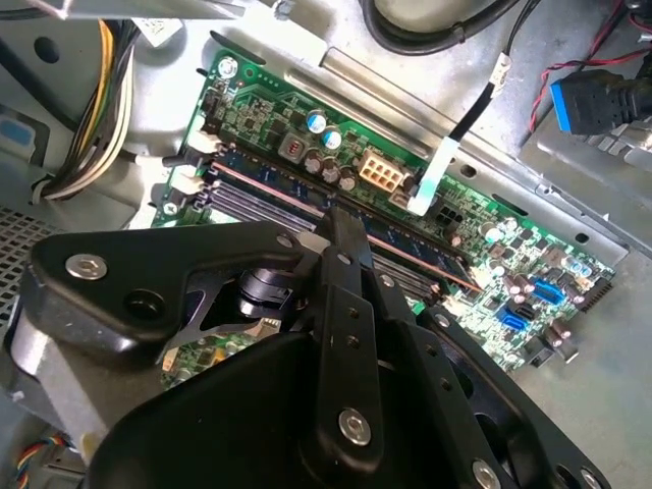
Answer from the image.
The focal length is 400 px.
**Question:** Is point (x=31, y=146) more than 0.3 metres from where the picture was taken? Reply YES or NO.
**Answer:** NO.

**Question:** whats closer to the camera point (x=590, y=343) or point (x=115, y=322)
**Answer:** point (x=115, y=322)

**Question:** 0.088 metres — is point (x=555, y=161) closer than that to the camera? Reply YES or NO.
**Answer:** NO.

**Question:** What is the distance between the camera and point (x=544, y=277) in meters? Number only.
**Answer:** 0.229

**Question:** Tell me how far into the scene point (x=388, y=221) sits, measured from the camera. Use meters. Number only.
**Answer:** 0.197

